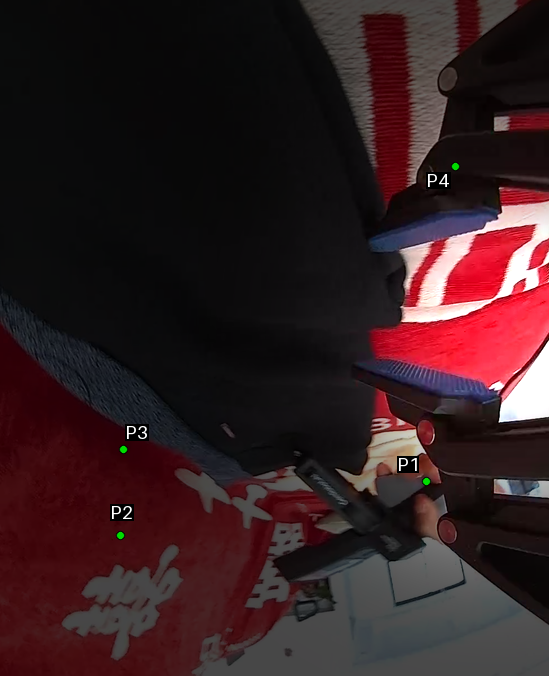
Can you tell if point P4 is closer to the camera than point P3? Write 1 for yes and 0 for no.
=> 1
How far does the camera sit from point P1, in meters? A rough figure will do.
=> 0.26m
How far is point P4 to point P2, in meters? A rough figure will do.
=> 0.39m
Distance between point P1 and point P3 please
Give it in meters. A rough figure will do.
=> 0.29m
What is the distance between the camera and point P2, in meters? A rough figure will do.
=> 0.29m
